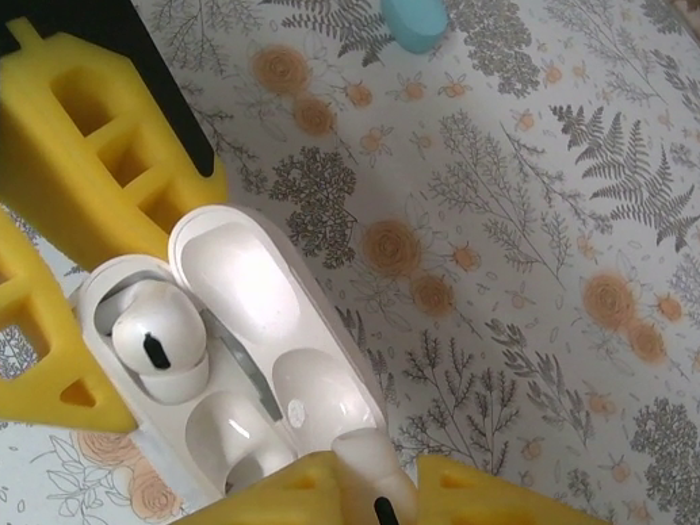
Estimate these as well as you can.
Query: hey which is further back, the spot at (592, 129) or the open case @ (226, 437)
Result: the spot at (592, 129)
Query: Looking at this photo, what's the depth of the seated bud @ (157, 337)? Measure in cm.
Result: about 9.1 cm
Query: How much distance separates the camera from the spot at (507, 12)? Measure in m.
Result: about 0.447 m
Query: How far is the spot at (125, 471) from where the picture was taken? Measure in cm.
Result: about 27.9 cm
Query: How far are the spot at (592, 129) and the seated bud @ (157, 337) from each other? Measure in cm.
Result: about 43.1 cm
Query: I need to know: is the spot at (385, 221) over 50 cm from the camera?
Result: no
